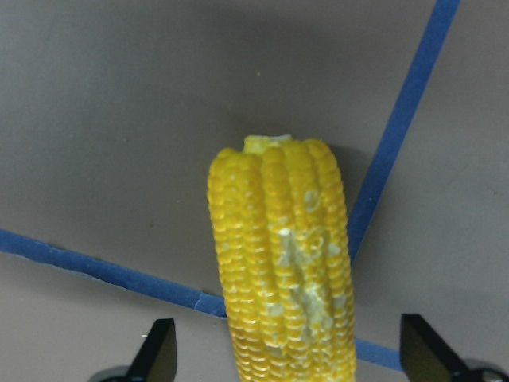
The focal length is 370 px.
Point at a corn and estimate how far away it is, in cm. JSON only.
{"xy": [274, 195], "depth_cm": 12.2}
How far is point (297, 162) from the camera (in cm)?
12.4
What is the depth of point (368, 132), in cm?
16.5
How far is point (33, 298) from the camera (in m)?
0.17
